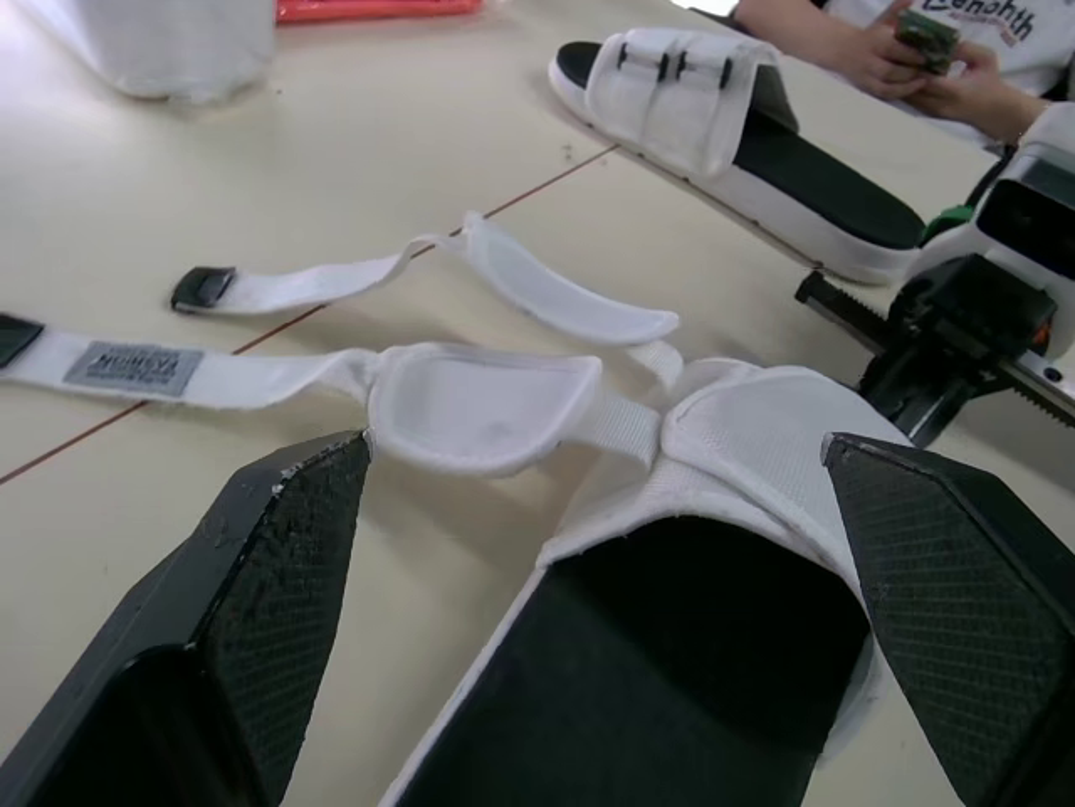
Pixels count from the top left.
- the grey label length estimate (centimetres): 3.6
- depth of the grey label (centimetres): 21.2
